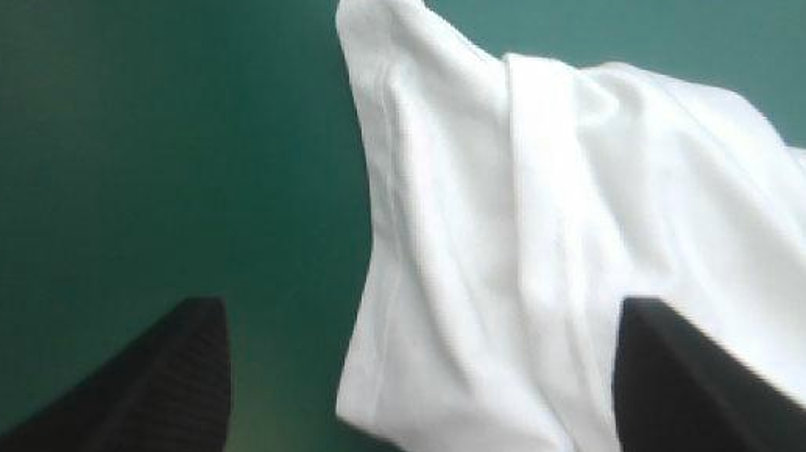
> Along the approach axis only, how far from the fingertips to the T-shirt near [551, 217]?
The T-shirt near [551, 217]: 0.160 m.
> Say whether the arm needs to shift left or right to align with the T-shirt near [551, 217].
My answer: right.
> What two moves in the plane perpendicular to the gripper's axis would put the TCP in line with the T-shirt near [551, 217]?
It's 0.049 m to the right and 0.055 m down in the gripper's frame.
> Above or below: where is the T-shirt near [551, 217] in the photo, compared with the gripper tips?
In the photo, the T-shirt near [551, 217] is above the gripper tips.
